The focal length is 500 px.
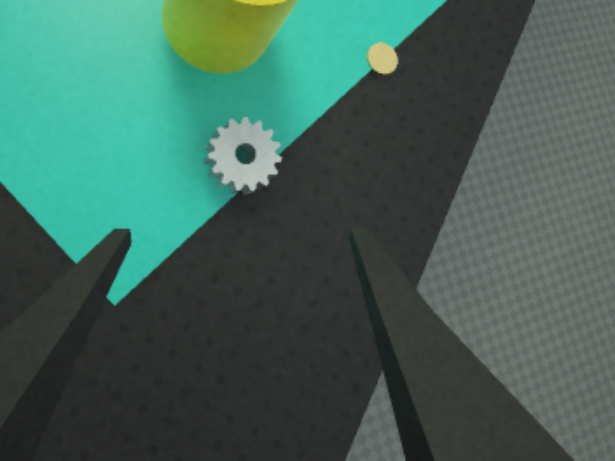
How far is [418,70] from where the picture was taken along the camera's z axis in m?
0.382

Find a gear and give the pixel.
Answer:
(252,147)

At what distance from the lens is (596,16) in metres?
1.564

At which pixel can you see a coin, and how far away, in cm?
(381, 58), 36.6 cm

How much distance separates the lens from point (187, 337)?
1.031 ft

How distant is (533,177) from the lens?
4.714ft

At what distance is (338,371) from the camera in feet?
1.139
